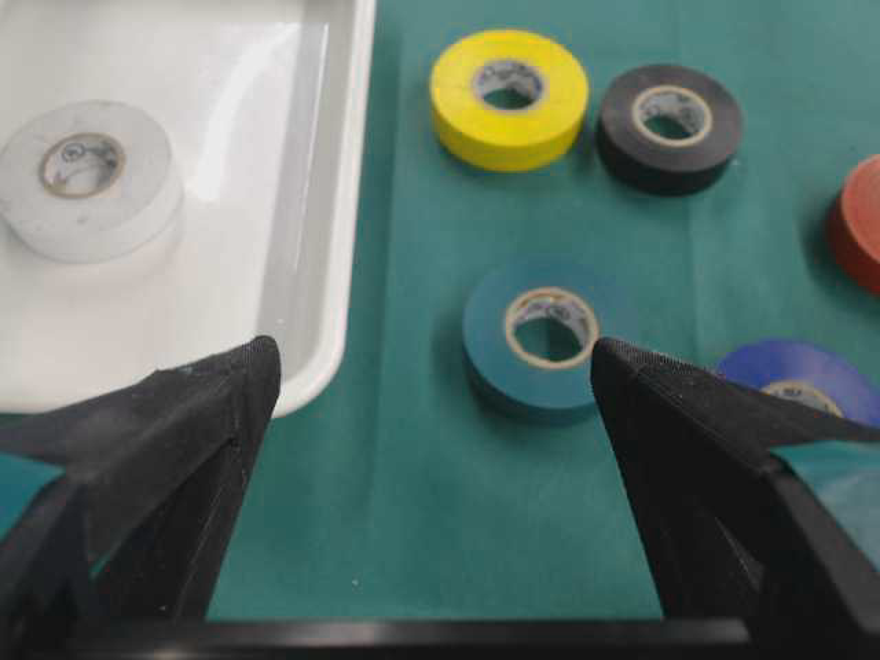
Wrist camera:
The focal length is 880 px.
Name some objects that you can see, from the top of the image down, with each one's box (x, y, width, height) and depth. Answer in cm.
1. white plastic tray: [0, 0, 375, 415]; 42.6 cm
2. yellow tape roll: [430, 30, 158, 142]; 41.4 cm
3. black tape roll: [597, 65, 145, 130]; 40.6 cm
4. white tape roll: [0, 102, 183, 161]; 38.6 cm
5. blue tape roll: [463, 258, 172, 166]; 33.4 cm
6. blue tape roll: [718, 340, 162, 86]; 33.9 cm

